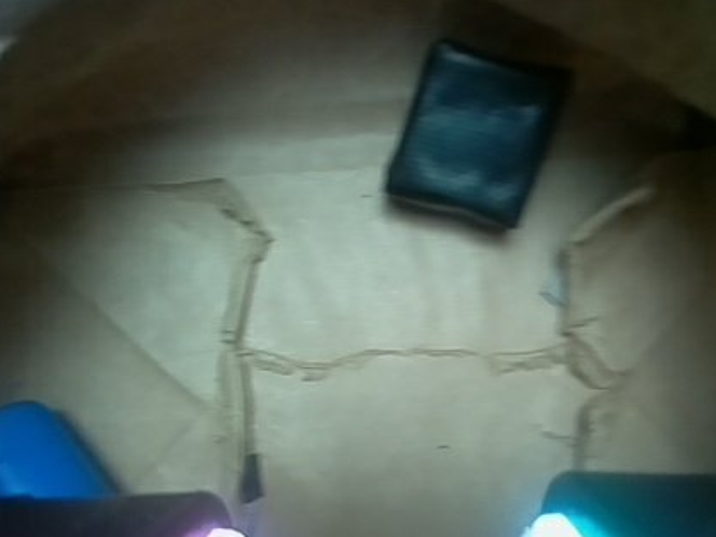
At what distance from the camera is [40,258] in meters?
0.183

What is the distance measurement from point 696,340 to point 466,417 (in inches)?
3.09

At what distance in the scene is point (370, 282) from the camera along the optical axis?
0.185 meters

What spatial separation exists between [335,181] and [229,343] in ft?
0.208

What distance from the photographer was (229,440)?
6.71 inches

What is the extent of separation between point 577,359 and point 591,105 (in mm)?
84

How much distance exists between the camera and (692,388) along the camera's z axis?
0.174 metres

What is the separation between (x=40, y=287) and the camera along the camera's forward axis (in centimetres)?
18.2

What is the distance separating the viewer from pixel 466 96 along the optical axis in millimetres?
163

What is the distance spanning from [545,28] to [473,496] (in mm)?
137

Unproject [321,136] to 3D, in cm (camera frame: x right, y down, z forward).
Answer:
(-1.2, -4.3, 19.1)

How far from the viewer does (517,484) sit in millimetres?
171

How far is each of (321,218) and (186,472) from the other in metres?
0.091

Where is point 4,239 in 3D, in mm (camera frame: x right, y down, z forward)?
(-116, -10, 183)

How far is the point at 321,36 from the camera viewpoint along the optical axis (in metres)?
0.180

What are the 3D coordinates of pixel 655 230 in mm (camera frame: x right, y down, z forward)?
(96, -13, 182)

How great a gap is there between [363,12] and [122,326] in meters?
0.123

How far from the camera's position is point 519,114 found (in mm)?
163
